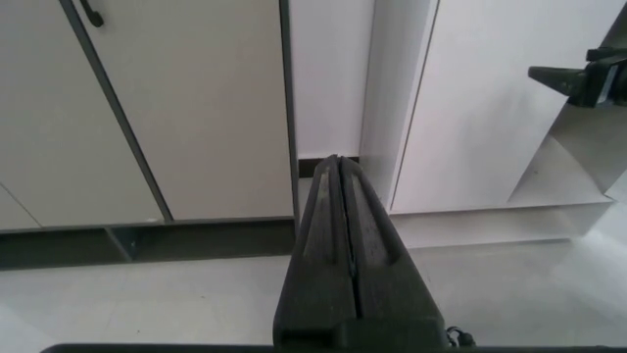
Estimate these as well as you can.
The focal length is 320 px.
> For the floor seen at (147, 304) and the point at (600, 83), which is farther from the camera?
The floor seen at (147, 304)
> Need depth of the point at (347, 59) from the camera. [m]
Approximately 0.670 m
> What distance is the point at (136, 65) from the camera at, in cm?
Approximately 39.0 cm
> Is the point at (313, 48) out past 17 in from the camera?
Yes
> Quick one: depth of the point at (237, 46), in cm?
Approximately 38.3 cm
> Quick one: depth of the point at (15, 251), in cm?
Approximately 64.9 cm
